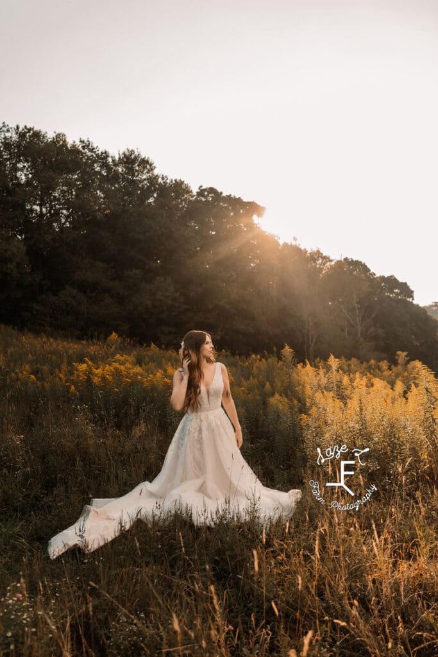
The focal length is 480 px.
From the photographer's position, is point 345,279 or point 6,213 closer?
point 6,213

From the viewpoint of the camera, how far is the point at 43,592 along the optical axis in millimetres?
3223

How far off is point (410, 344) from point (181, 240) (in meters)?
21.3

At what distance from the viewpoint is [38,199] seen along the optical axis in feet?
76.1

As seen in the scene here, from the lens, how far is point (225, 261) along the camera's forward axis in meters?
27.4

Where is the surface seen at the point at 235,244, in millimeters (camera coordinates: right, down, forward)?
(943, -4920, 28000)

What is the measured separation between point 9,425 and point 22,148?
20773 millimetres

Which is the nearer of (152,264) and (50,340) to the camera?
(50,340)

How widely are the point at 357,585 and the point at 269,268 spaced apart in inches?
1060

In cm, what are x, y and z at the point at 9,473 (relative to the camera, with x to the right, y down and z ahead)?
(-242, 167, 549)

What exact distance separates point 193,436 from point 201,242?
23.4 metres

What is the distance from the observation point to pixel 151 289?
78.6 feet

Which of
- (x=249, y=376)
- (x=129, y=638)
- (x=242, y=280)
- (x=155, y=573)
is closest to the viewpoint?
(x=129, y=638)

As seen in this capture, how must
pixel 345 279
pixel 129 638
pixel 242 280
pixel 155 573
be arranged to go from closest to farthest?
pixel 129 638
pixel 155 573
pixel 242 280
pixel 345 279

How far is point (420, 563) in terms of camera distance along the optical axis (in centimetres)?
322

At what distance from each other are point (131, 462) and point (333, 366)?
3.67 metres

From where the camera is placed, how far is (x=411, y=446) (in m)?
5.12

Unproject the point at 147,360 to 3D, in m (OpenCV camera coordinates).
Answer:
(-1.83, 0.82, 12.12)

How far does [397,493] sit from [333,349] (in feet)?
84.0

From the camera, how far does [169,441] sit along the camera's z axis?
6.60 m

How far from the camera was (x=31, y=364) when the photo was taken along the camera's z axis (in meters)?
10.5

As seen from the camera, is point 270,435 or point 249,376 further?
point 249,376

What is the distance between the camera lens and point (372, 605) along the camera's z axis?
2.87m
